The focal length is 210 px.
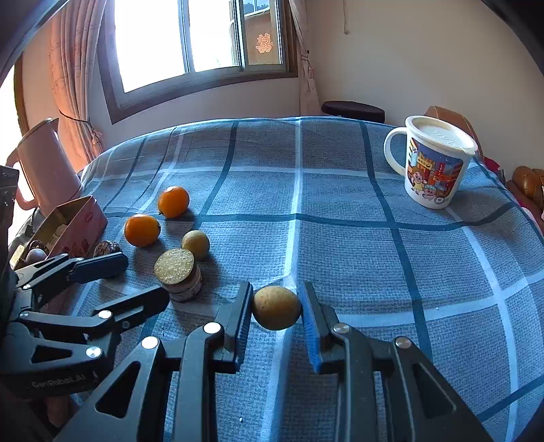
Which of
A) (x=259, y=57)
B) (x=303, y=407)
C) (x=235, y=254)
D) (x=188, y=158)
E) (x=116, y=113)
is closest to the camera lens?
(x=303, y=407)

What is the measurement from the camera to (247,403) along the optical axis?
0.093 meters

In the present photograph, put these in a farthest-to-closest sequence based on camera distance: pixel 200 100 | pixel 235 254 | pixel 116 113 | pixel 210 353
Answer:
pixel 200 100 → pixel 116 113 → pixel 235 254 → pixel 210 353

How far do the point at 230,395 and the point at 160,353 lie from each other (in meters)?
0.065

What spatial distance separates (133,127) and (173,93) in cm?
34.0

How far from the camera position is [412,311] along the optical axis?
12.7cm

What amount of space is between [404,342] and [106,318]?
0.137 meters

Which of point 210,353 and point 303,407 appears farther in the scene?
point 303,407

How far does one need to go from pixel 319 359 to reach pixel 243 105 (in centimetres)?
180.3

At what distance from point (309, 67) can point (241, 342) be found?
2.437 metres

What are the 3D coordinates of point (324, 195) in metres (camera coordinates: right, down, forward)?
(0.059, -0.045, 0.236)

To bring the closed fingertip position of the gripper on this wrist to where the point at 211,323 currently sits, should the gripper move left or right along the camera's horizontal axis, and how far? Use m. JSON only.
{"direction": "left", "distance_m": 0.028}

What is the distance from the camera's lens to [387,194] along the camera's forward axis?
0.235 metres

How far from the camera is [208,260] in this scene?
17.8 cm

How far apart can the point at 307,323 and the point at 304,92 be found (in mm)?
2384

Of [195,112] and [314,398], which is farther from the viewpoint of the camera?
[195,112]

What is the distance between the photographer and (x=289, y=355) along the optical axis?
0.370 ft

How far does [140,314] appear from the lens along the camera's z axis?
0.096 m

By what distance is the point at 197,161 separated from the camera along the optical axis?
306 millimetres

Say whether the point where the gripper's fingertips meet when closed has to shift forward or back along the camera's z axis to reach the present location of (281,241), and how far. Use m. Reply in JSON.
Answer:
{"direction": "forward", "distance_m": 0.056}

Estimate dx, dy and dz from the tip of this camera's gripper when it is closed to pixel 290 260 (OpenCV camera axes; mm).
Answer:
(12, -15, 37)

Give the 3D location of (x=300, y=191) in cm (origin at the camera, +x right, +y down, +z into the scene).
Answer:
(3.1, -5.1, 24.5)

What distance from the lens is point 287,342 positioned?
0.119 m

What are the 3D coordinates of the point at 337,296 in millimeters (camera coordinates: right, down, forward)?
(46, 46, 144)

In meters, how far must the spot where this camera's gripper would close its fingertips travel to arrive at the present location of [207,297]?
0.058

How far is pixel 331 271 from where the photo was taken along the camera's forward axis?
0.160m

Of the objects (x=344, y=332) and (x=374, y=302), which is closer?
(x=344, y=332)
